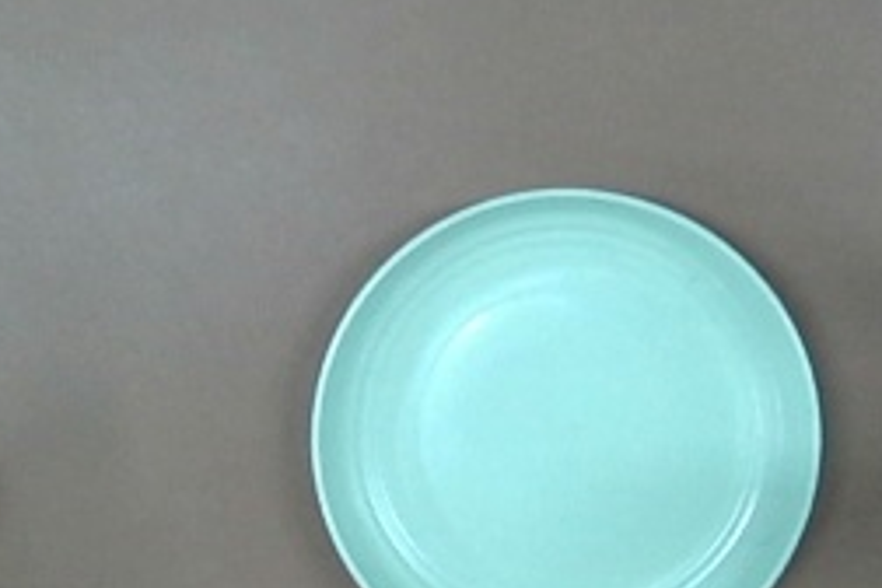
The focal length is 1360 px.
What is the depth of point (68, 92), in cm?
54.0
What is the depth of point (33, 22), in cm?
53.7
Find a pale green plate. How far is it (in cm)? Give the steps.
Pixel: (568, 414)
Opposite edges: (313, 439), (817, 439)
Size in pixels = 817 − 313 = 504 px
Physical size ≈ 19.7 cm
Depth = focal length × physical size ÷ size in pixels = 1360 × 19.7 ÷ 504 = 53.2 cm
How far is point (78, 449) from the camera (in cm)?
55.9
